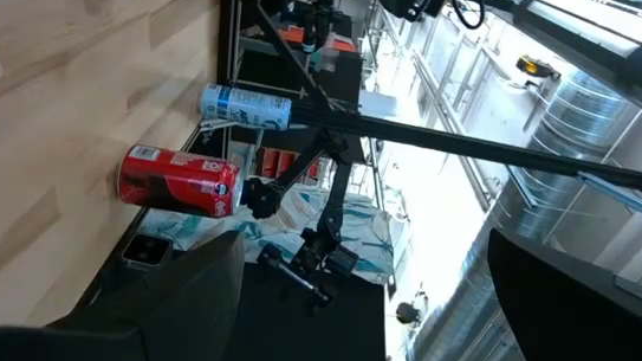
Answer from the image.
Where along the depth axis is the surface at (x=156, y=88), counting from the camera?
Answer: 46 cm
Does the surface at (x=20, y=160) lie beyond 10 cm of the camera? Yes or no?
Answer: yes
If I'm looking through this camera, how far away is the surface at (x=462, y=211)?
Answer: 339 cm
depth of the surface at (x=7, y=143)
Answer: 24 cm
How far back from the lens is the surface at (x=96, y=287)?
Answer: 39 cm
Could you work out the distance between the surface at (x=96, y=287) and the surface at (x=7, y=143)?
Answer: 20 cm
